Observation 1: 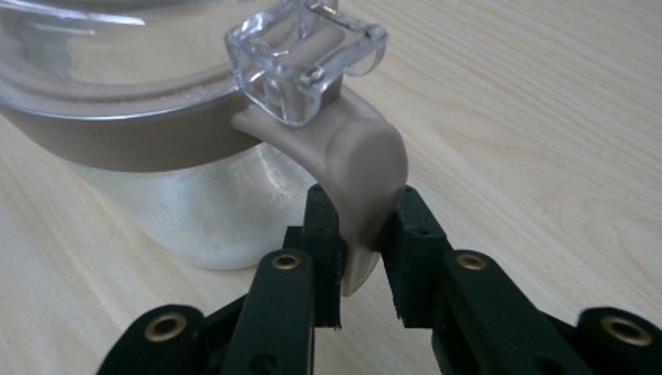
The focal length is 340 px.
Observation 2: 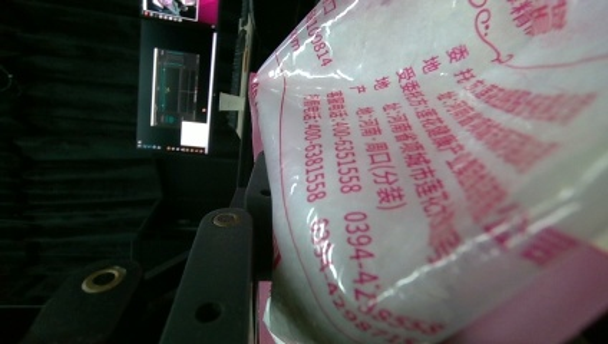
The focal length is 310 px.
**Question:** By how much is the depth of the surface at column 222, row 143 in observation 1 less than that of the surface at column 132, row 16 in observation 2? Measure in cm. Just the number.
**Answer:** 179.4

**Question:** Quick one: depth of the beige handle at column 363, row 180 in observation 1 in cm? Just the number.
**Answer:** 7.9

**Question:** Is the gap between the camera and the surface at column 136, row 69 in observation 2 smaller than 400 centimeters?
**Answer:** Yes.

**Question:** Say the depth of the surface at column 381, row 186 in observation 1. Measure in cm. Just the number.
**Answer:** 8.3

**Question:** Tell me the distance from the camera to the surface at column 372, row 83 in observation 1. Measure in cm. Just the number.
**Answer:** 18.8

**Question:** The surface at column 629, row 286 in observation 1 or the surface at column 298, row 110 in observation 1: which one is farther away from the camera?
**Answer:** surface at column 629, row 286 in observation 1

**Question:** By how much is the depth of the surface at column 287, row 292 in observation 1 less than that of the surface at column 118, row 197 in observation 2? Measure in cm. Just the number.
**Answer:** 201.3

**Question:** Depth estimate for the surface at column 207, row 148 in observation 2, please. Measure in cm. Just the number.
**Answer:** 179.4

